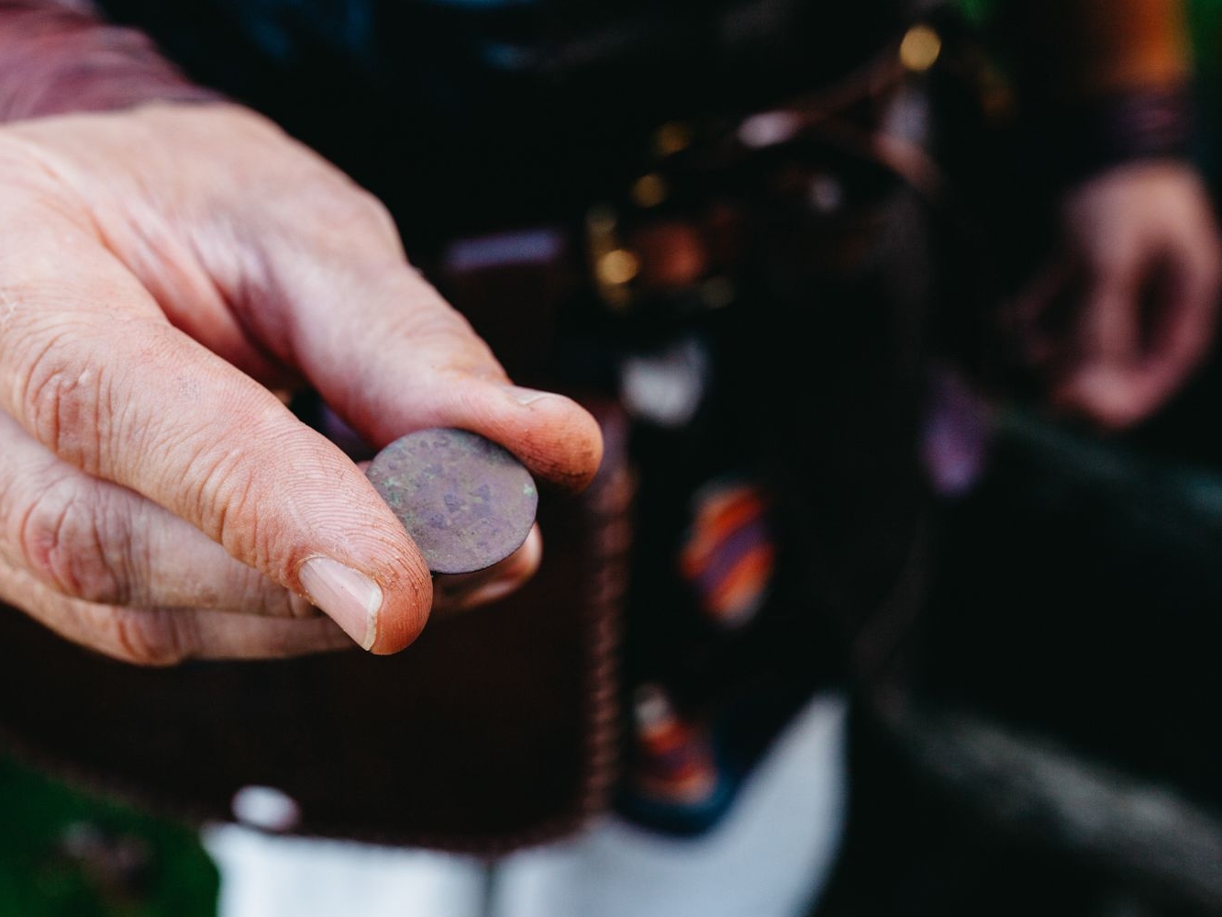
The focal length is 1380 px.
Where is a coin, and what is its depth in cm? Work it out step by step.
Position in the image: (456, 497)
Opposite edges: (380, 452), (525, 540)
Apparent span = √((525 − 380)² + (540 − 452)²) = 170 px
Physical span ≈ 2.2 cm
Depth = focal length × physical span / apparent span = 1380 × 2.2 / 170 = 17.9 cm
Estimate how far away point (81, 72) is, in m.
0.228
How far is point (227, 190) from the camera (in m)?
0.202
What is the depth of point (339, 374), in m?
0.192
